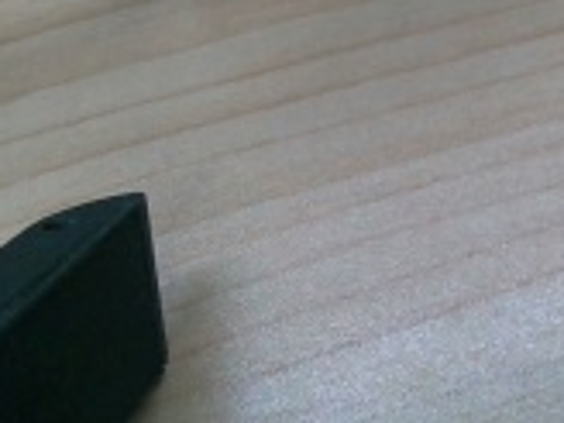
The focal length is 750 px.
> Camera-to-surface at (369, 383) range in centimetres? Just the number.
8.7
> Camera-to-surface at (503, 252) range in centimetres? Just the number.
8.9
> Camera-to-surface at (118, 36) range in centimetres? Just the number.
11.4
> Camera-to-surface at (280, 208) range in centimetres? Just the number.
9.8
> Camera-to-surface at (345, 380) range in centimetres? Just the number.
8.7
